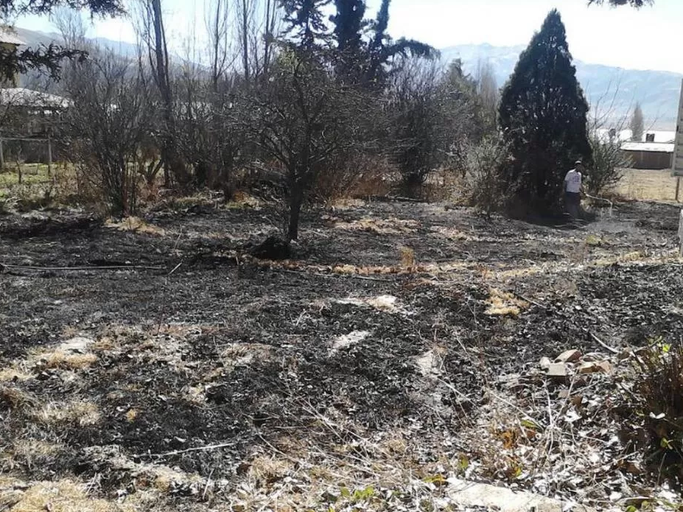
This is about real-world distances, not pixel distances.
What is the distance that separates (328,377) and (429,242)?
6.27 meters

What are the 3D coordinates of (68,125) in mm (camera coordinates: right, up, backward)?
(-5212, 2487, -11726)

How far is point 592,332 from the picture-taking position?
484 centimetres

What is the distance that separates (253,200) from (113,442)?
11.0 meters

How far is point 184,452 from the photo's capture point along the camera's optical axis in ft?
10.8

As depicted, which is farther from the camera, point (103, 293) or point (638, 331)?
point (103, 293)

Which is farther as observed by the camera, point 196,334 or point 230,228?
point 230,228

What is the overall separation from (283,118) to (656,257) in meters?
5.17

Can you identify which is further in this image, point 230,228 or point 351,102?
point 230,228

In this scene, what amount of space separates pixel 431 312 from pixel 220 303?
6.61 ft

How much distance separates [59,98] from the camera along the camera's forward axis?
1828 centimetres

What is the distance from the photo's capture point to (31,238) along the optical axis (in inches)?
365

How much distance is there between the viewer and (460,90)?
27.9 metres

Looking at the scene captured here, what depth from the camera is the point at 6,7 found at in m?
8.73

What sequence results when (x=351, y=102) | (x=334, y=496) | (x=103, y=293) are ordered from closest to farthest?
(x=334, y=496), (x=103, y=293), (x=351, y=102)

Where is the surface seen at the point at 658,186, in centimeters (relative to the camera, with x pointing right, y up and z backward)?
(1292, 286, -2508)

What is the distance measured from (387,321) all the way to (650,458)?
2.68 metres

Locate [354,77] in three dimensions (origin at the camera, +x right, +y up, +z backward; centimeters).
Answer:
(30, 431, -1485)

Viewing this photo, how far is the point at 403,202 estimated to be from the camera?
16.0 metres

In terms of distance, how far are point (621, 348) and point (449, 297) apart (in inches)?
69.1

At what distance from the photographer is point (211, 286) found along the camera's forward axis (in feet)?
21.8

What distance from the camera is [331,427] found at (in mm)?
3550

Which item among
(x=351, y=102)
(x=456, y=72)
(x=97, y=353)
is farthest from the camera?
(x=456, y=72)
